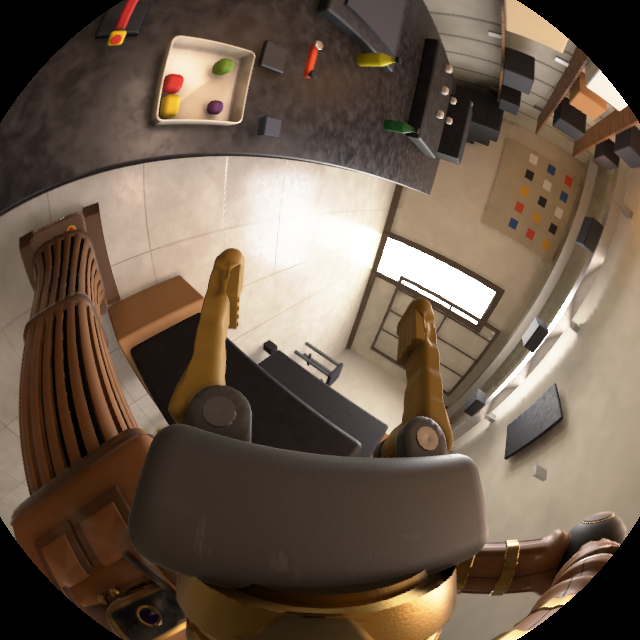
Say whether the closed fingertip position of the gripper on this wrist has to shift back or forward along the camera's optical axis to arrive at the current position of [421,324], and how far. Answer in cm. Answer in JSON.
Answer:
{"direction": "back", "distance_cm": 2.0}

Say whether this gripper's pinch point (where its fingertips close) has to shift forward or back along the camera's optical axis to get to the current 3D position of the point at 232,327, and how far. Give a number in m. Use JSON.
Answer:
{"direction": "back", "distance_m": 0.030}

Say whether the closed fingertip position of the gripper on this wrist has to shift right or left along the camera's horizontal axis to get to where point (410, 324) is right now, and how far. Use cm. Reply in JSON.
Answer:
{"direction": "right", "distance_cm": 4.6}

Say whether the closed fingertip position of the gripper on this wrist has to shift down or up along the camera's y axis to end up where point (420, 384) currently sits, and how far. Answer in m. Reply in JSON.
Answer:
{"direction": "down", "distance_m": 0.045}

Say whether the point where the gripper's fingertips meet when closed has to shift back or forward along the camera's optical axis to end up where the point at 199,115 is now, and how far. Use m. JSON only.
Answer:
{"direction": "forward", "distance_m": 0.145}

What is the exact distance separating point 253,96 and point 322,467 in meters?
0.657

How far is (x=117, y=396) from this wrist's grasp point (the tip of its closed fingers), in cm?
44.2

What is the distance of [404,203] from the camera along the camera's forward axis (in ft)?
11.368

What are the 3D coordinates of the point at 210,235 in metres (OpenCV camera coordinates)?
(-0.744, -0.574, 1.343)

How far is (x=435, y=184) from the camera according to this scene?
2.973 metres

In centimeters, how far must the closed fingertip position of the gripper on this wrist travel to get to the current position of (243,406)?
9.2

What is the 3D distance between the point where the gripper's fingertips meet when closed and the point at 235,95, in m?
0.536

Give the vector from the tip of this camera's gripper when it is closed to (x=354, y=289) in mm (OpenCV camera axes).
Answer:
(639, -552, 4035)

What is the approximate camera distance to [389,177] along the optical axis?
1110mm

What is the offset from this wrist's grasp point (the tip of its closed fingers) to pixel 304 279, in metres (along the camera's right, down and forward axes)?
(-0.186, -0.456, 2.478)

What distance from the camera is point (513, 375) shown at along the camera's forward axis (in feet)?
7.275

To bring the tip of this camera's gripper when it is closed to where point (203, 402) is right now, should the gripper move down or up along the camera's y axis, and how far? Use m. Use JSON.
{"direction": "down", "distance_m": 0.040}

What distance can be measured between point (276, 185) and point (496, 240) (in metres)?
3.443

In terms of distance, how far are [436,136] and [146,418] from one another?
333.2 centimetres

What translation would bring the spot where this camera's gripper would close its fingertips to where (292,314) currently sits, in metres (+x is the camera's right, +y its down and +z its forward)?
(-0.345, -0.051, 2.657)
